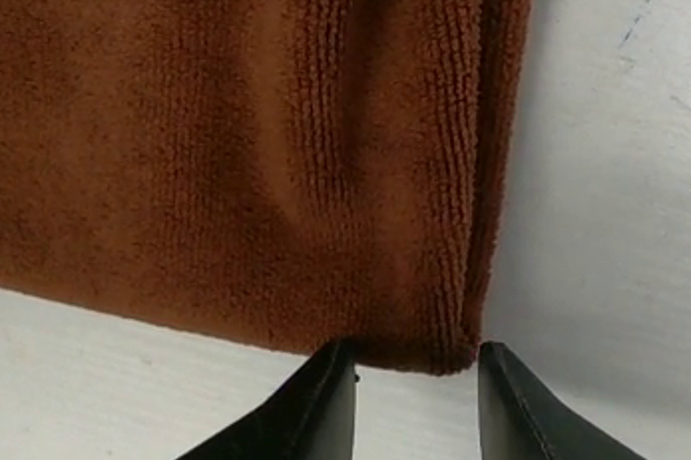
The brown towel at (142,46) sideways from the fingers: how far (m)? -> Best guess: 0.047 metres to the left.
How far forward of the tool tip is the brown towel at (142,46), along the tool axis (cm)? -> That'd be 3.4 centimetres.
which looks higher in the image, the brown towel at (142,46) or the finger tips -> In the image, the brown towel at (142,46) appears higher than the finger tips.
